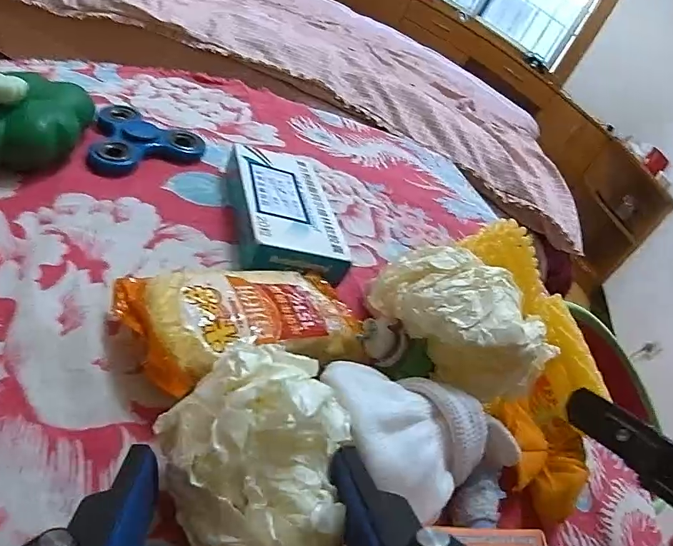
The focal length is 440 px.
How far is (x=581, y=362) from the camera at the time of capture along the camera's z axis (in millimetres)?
194

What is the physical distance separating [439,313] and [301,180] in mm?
125

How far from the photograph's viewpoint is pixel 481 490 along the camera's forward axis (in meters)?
0.146

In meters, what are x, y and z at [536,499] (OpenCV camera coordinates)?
(0.100, 0.100, 0.172)

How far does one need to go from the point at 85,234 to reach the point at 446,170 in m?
0.381

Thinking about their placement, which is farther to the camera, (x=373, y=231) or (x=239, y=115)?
(x=239, y=115)

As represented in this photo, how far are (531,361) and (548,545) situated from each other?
0.343 ft

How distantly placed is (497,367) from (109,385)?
5.25 inches

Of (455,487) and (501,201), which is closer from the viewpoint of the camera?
(455,487)

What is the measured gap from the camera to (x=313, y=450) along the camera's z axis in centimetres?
10.1

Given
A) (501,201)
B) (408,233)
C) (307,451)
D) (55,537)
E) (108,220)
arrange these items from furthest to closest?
(501,201) > (408,233) > (108,220) > (307,451) > (55,537)

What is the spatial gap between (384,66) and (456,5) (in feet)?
8.534

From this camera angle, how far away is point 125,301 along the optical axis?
0.446 ft

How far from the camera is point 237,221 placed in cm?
20.8

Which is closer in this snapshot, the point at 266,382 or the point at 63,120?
the point at 266,382

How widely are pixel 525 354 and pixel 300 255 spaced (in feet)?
0.333

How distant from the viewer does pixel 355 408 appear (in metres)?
0.125

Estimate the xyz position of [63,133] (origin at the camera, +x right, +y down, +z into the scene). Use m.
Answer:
(-0.128, -0.075, 0.179)

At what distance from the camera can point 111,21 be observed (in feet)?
2.674

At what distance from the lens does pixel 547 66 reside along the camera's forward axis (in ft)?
9.525

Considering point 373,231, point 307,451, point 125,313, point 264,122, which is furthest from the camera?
point 264,122

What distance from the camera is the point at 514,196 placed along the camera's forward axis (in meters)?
0.781

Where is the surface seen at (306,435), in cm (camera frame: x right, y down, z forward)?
(-0.7, 3.9, 10.0)
